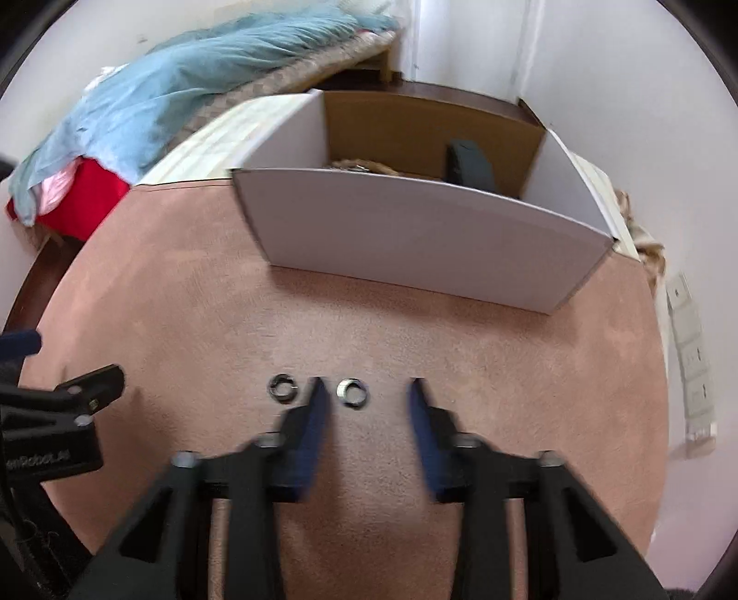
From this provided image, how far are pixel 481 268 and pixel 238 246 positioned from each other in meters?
0.15

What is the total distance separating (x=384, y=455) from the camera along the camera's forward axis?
11.6cm

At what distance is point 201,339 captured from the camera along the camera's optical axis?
0.14 meters

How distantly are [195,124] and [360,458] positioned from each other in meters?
0.55

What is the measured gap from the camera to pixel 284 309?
15.2 centimetres

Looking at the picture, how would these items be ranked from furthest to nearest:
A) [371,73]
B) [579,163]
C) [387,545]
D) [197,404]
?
[371,73] → [579,163] → [197,404] → [387,545]

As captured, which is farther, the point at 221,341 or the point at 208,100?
the point at 208,100

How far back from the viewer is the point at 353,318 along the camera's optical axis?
14.9cm

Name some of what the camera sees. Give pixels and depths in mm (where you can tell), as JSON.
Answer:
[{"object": "black band", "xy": [283, 389]}, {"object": "box", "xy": [415, 231], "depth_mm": 120}, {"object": "beaded bracelet", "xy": [365, 165]}]

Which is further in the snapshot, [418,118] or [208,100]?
[208,100]

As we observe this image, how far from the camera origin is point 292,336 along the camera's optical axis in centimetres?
14.4

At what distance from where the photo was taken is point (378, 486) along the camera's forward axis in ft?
0.36

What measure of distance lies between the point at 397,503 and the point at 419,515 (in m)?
0.01

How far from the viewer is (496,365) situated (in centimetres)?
13.6

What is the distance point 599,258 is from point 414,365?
108 mm

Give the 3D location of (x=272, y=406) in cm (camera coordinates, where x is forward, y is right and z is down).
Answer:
(12.6, -4.5, 4.4)

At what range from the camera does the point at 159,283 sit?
162mm

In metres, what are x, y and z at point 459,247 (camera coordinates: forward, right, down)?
(0.122, 0.042, -0.030)
